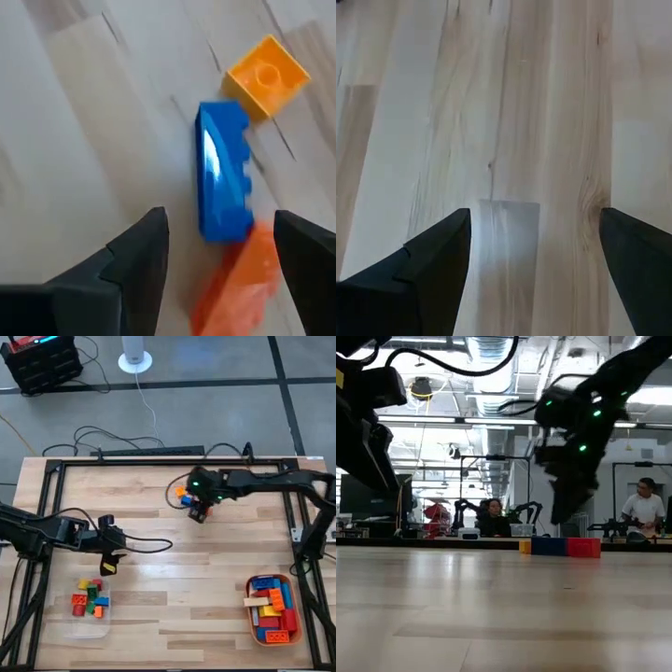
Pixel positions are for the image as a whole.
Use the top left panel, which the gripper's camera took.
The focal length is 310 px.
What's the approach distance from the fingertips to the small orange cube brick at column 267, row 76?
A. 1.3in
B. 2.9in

B

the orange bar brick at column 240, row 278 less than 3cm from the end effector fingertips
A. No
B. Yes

A

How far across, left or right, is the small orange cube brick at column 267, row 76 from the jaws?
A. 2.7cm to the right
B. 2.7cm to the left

A

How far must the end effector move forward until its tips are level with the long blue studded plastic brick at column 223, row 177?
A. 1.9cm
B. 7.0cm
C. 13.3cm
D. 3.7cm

D

